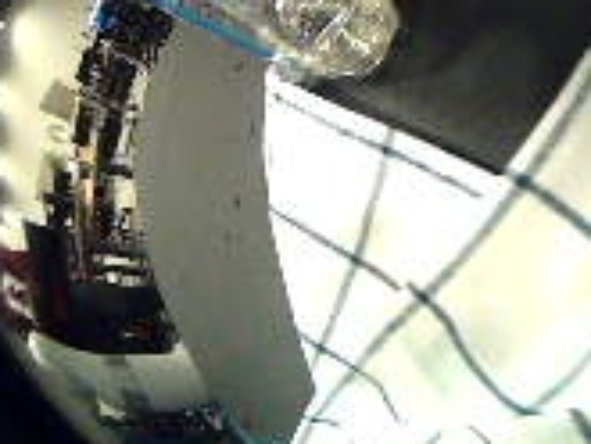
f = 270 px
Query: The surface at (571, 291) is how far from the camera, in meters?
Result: 0.054 m
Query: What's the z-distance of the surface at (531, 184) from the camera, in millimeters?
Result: 63 mm
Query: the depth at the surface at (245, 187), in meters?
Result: 0.204 m
